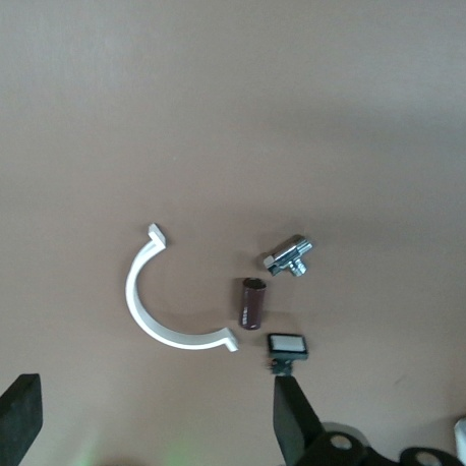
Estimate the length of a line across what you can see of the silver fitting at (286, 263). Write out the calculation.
Physical size ≈ 5.7 cm
Edges: (273, 274), (311, 244)
Size in pixels = √((311 − 273)² + (274 − 244)²) = 48 px
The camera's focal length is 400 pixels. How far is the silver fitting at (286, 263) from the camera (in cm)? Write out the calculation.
Depth = focal length × physical size ÷ size in pixels = 400 × 5.7 ÷ 48 = 47.5 cm
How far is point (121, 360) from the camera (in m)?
0.57
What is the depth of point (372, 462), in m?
0.10
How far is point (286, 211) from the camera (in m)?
0.46
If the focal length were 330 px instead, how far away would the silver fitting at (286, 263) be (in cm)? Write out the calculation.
Depth = focal length × physical size ÷ size in pixels = 330 × 5.7 ÷ 48 = 39.2 cm
